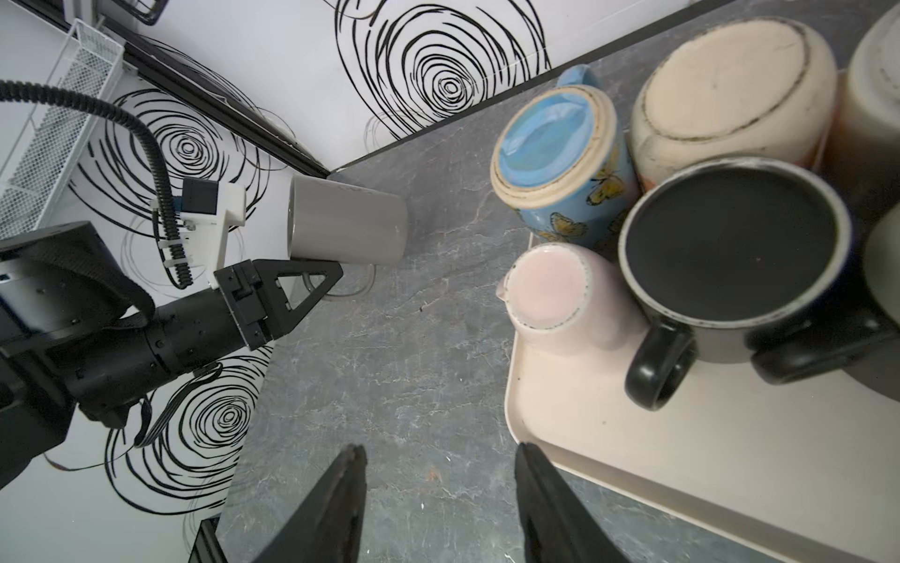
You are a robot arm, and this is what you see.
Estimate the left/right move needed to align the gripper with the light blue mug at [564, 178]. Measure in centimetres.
7.6 centimetres to the right
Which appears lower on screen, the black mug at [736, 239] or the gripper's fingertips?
the gripper's fingertips
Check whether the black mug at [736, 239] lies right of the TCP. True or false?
true
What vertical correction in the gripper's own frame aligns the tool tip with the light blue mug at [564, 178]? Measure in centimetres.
5.4 centimetres up
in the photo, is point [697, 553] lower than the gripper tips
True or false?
true
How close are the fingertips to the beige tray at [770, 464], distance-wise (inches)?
8.3 inches
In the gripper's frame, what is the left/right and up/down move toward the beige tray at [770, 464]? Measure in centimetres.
18.8 centimetres to the right and 7.9 centimetres down
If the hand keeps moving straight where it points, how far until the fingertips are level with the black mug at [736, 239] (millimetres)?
71 millimetres
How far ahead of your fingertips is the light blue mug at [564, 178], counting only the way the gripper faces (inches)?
5.0 inches
